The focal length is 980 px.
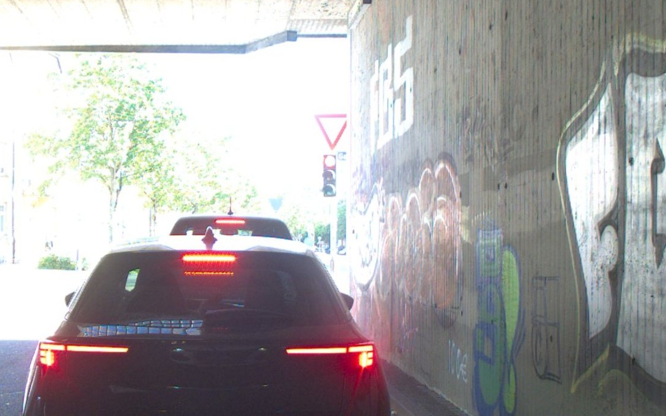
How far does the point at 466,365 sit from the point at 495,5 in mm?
2944

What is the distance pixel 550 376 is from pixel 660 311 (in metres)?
1.56

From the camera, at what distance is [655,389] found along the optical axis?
16.8ft

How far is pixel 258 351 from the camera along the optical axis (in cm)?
425

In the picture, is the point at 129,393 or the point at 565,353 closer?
the point at 129,393

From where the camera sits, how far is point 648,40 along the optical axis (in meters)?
5.22

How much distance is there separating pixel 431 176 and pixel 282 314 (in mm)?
5930

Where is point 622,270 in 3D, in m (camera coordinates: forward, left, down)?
(5.47, -1.57, 0.33)

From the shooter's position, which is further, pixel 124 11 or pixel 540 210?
pixel 124 11

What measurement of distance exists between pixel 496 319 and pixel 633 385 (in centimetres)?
253

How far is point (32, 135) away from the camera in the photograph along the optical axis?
54528mm

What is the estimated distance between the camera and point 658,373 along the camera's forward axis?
505cm

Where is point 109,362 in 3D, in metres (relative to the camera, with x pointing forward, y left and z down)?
(4.27, 0.99, 0.66)

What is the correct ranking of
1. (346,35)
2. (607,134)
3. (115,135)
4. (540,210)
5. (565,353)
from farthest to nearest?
1. (115,135)
2. (346,35)
3. (540,210)
4. (565,353)
5. (607,134)

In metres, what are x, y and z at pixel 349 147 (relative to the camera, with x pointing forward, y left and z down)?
(16.05, -0.25, -0.94)

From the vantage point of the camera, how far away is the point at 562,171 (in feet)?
21.1

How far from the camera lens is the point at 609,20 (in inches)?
224

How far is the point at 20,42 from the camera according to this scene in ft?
54.6

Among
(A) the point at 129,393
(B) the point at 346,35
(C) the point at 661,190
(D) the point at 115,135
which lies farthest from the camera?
(D) the point at 115,135

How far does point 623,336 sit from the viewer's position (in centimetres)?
547

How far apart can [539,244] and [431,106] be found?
3.58m

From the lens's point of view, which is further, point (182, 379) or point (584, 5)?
point (584, 5)

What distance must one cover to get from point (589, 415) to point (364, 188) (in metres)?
8.73
